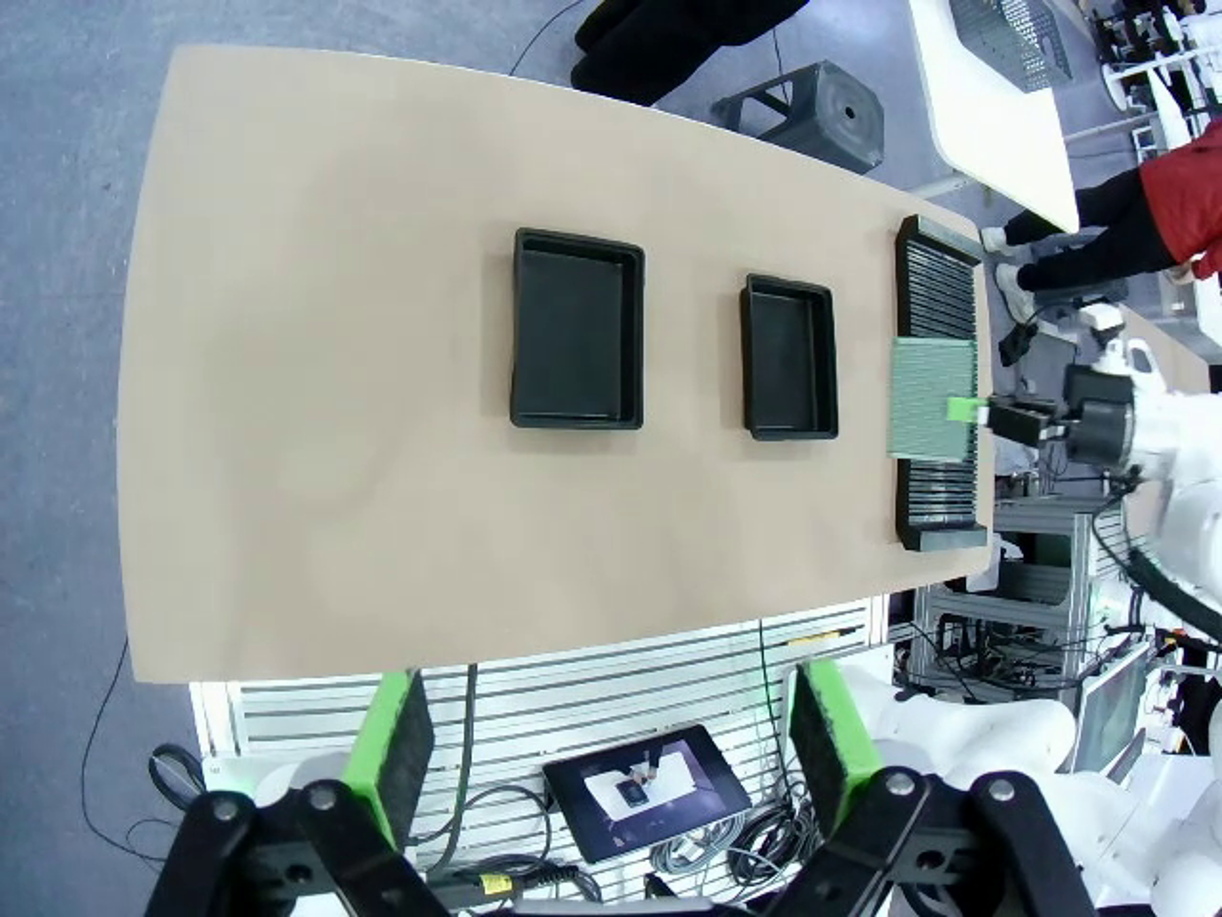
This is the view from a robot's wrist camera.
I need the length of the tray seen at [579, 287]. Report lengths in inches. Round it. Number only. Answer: 7
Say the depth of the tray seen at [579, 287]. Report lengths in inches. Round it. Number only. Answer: 27
